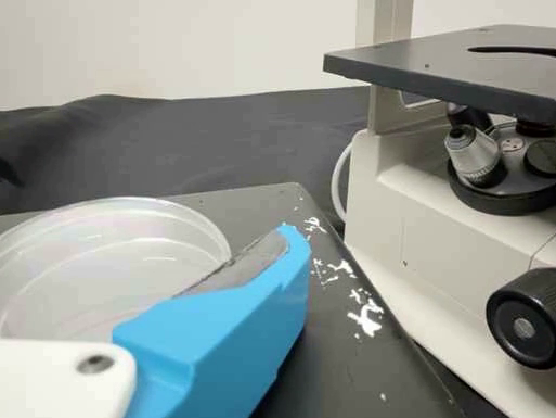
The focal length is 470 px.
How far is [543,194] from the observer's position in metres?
0.263

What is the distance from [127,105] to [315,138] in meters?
0.412

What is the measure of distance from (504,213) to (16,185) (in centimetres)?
53.3

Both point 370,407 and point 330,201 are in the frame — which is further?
point 330,201

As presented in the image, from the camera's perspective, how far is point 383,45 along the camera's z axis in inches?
12.82

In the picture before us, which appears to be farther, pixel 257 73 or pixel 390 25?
pixel 257 73

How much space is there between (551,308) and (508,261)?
49 mm

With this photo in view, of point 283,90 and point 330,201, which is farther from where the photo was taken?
point 283,90

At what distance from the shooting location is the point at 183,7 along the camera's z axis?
0.895 metres

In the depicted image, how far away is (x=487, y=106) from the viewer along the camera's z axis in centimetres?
21.2

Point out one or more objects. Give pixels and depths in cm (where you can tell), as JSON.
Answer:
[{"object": "bare black stage", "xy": [486, 65], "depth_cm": 24.9}, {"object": "clear petri dish", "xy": [85, 268]}]

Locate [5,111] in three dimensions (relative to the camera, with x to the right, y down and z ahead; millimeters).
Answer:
(-554, -199, 955)

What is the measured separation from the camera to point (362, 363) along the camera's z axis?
15.0 centimetres

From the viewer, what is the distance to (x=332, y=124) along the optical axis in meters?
0.735

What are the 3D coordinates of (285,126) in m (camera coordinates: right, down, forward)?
(0.012, -0.131, 0.739)

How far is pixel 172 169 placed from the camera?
23.99 inches

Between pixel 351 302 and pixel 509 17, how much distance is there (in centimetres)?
88.2

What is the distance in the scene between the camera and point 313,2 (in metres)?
0.904
